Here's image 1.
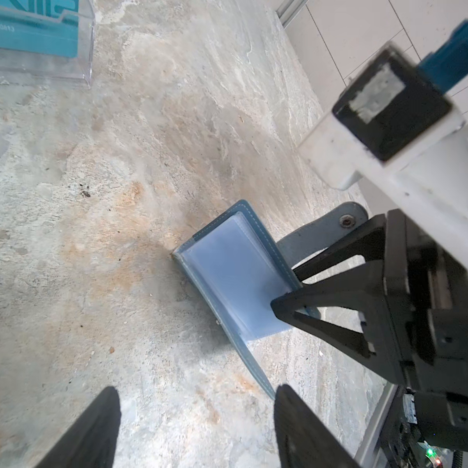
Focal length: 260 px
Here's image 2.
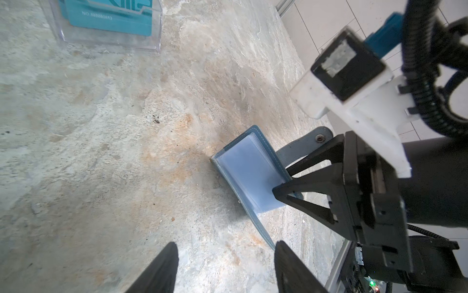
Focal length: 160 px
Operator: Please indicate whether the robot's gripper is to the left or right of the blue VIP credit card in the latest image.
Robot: Right
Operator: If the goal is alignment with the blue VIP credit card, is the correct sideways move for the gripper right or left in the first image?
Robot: Left
